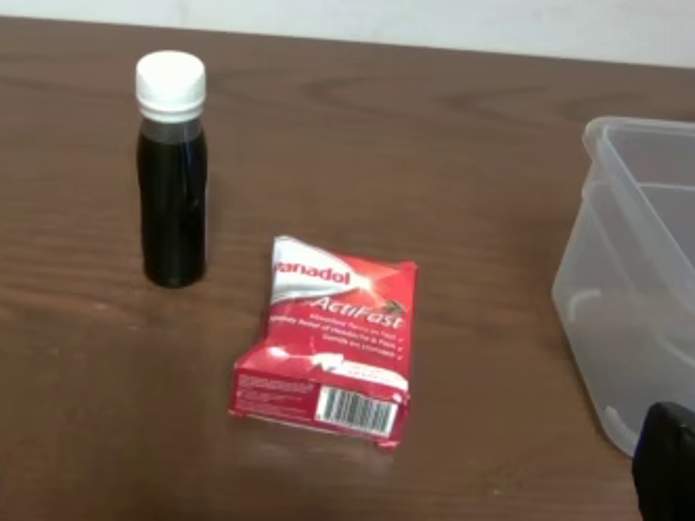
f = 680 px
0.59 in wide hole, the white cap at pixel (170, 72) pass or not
no
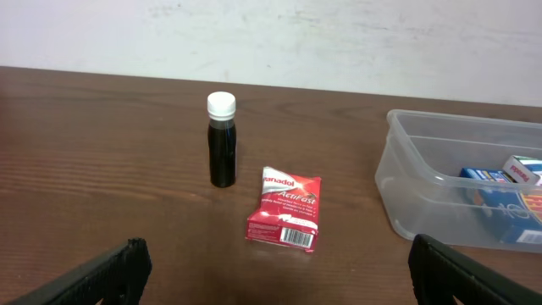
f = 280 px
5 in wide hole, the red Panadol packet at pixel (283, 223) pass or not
yes
